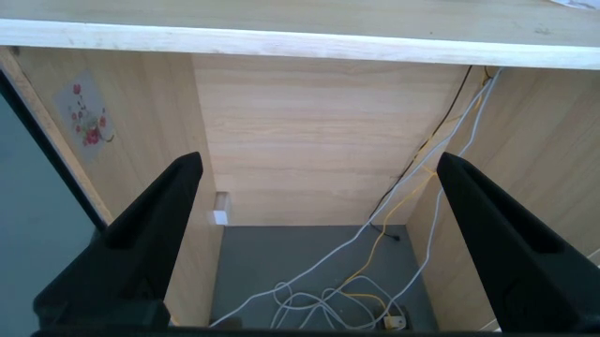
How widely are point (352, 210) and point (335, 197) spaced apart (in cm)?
10.1

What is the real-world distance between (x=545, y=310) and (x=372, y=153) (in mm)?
879

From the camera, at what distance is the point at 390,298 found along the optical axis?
1032mm

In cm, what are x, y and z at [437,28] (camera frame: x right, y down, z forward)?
(11.6, -12.6, 25.2)

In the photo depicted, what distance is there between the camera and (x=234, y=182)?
0.983 meters

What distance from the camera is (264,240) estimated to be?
113.1cm

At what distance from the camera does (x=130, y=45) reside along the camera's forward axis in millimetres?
226

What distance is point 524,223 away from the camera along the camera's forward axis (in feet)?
0.303

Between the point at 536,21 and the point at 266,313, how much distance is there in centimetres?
96.4

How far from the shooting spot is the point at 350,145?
2.973ft

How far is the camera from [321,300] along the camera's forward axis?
3.333 ft

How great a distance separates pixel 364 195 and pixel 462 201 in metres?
0.971

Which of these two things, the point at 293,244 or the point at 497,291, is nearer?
the point at 497,291

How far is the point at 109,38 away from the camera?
221 mm

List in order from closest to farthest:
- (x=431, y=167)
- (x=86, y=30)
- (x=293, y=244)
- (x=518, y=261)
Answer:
(x=518, y=261)
(x=86, y=30)
(x=431, y=167)
(x=293, y=244)

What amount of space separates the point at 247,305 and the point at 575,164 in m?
0.909

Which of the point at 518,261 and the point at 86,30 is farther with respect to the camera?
the point at 86,30

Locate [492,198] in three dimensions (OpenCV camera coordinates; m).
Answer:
(0.066, 0.007, 0.104)

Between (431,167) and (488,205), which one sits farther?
(431,167)

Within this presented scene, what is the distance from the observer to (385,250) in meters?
1.132

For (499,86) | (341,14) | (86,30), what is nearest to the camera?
(86,30)

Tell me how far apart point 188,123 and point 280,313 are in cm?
66.0

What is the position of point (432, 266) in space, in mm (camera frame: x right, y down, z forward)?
(448, 289, 1021)
